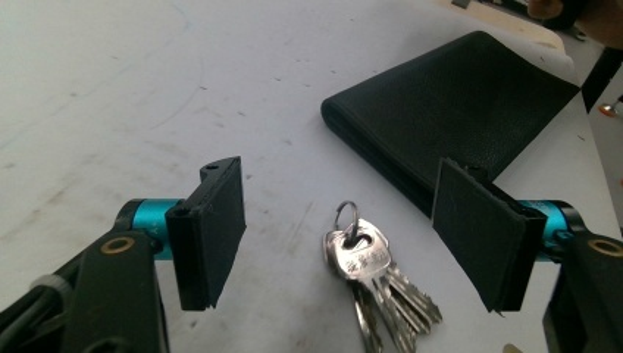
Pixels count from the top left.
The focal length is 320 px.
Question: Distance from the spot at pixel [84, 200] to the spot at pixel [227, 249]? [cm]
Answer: ~8.6 centimetres

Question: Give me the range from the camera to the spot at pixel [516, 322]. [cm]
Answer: 13.7 centimetres, roughly.

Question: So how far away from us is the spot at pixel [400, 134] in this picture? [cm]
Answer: That's 17.1 centimetres.

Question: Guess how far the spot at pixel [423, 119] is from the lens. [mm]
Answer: 182 millimetres or so.

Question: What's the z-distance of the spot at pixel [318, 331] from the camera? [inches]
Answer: Roughly 4.7 inches.

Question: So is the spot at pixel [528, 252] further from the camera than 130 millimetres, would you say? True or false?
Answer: False.

